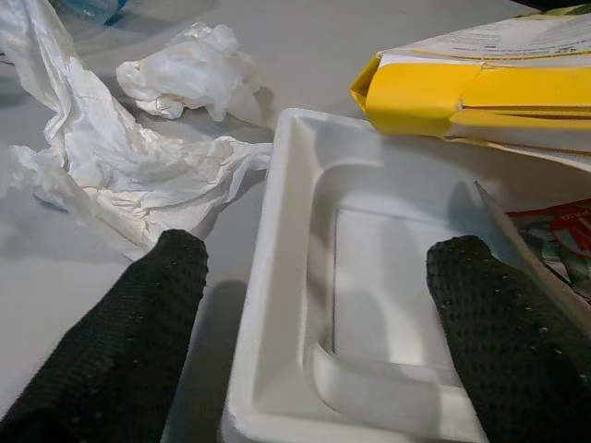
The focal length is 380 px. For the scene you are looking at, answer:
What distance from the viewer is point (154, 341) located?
0.216ft

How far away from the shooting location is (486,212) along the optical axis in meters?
0.14

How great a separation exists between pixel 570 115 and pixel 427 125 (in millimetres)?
36

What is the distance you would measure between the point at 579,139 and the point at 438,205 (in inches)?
2.30

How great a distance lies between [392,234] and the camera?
143mm

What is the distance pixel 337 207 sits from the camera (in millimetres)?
147

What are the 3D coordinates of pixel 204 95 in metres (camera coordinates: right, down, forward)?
(-0.038, -0.051, 0.154)

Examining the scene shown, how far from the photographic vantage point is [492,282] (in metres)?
0.07

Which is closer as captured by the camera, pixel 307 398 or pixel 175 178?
pixel 307 398

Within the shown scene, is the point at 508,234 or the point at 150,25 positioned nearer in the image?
the point at 508,234

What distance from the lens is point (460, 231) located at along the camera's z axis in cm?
13.8

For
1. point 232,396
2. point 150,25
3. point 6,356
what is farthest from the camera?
point 150,25

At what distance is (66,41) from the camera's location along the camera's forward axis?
16.1cm

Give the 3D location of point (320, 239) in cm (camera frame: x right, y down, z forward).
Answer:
(1.0, 0.8, 13.4)

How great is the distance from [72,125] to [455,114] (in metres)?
0.13

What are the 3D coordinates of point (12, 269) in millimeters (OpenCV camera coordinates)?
(-88, 16, 115)

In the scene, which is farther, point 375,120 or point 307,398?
point 375,120

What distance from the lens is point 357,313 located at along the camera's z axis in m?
0.12

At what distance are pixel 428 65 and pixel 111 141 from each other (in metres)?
0.11

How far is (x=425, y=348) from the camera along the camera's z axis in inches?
4.38

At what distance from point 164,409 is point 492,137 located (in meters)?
0.10

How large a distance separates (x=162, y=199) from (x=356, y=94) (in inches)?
3.09

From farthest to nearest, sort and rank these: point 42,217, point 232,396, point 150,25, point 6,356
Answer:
point 150,25 → point 42,217 → point 6,356 → point 232,396
